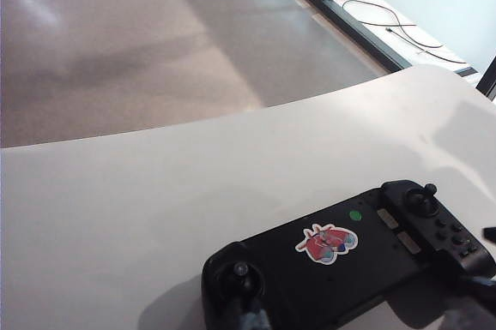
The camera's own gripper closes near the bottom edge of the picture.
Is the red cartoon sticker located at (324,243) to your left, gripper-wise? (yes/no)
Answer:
No
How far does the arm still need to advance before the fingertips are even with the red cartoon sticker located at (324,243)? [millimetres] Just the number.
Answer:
163
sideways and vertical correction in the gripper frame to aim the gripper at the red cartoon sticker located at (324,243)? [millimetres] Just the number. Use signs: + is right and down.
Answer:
40, 120
